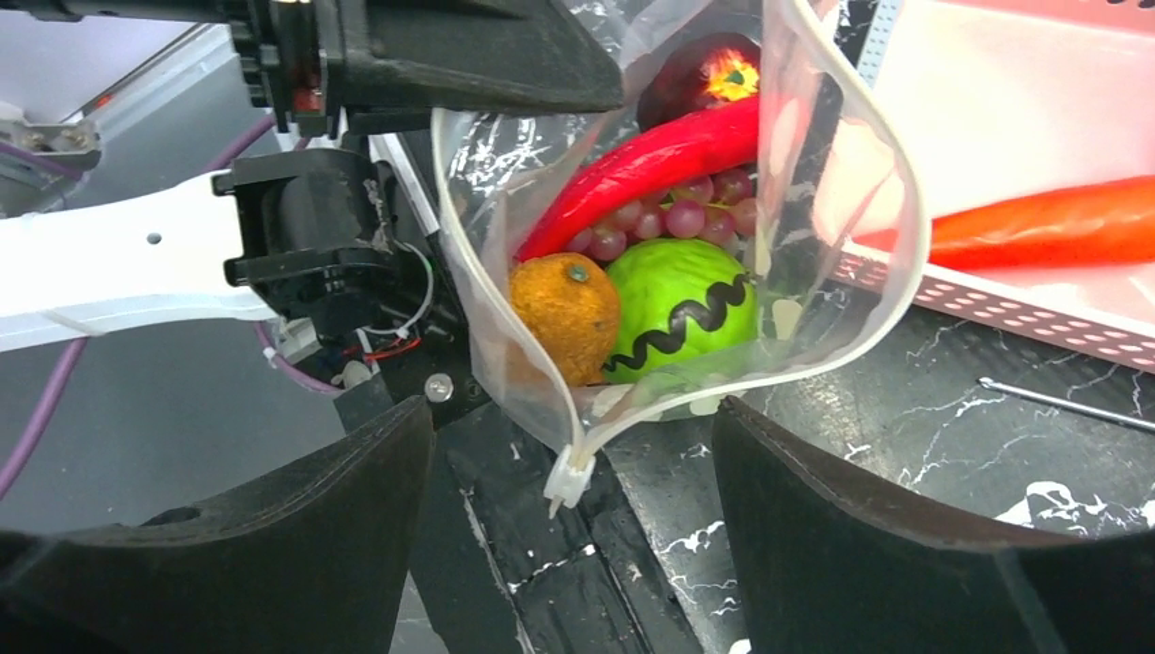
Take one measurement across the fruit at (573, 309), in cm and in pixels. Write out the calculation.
True size ≈ 4.6 cm
Opposite edges: (536, 258), (606, 356)
Size in the image = √((606 - 536)² + (356 - 258)²) = 120 px
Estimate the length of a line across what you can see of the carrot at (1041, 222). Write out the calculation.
True size ≈ 3.8 cm
Opposite edges: (1040, 194), (1044, 266)
Size in the image = √((1044 - 1040)² + (266 - 194)²) = 72 px
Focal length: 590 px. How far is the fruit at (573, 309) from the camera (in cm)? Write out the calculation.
Distance = focal length · true size / size in the image = 590 · 4.6 / 120 = 22.6 cm
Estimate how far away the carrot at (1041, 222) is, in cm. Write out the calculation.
Distance = focal length · true size / size in the image = 590 · 3.8 / 72 = 31.1 cm
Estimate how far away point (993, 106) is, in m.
0.347
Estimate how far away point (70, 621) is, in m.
0.048
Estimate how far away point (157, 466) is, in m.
0.441
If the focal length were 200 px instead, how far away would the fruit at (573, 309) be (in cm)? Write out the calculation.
Distance = focal length · true size / size in the image = 200 · 4.6 / 120 = 7.7 cm
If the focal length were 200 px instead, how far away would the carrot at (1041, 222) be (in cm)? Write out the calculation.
Distance = focal length · true size / size in the image = 200 · 3.8 / 72 = 10.6 cm
